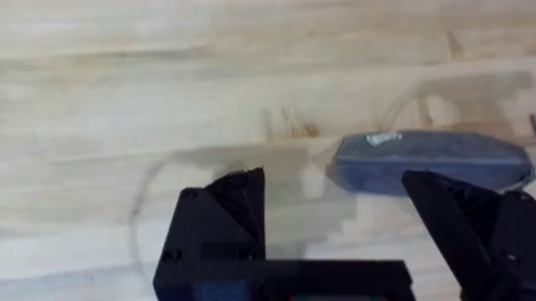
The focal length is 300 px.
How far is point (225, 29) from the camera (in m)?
0.415
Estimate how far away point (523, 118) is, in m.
0.445
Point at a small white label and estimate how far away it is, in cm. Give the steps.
Location: (377, 139)
Edge pixels: (367, 141), (401, 135)
Span in the image = √((401 − 367)² + (141 − 135)²) = 35 px
Real span ≈ 4.2 cm
Depth = focal length × real span ÷ span in the image = 300 × 4.2 ÷ 35 = 36.0 cm
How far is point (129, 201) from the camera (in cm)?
38.7
